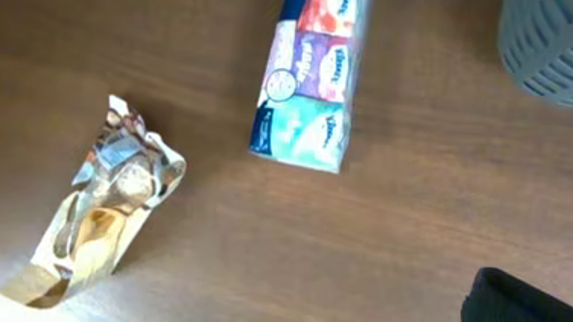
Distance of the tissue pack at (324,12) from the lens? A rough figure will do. The distance from the camera to the tissue pack at (324,12) comes out to 400mm.
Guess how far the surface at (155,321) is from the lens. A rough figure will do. The distance from the camera to the surface at (155,321) is 460mm.
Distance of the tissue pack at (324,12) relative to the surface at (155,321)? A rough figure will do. In the real scene, the surface at (155,321) and the tissue pack at (324,12) are separated by 316mm, point to point.
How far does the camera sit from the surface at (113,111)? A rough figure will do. From the viewpoint of this photo, the surface at (113,111) is 471mm away.
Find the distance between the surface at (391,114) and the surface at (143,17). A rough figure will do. The distance separating the surface at (391,114) and the surface at (143,17) is roughly 263mm.
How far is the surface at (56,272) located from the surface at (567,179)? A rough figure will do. distance from the surface at (56,272) to the surface at (567,179) is roughly 456mm
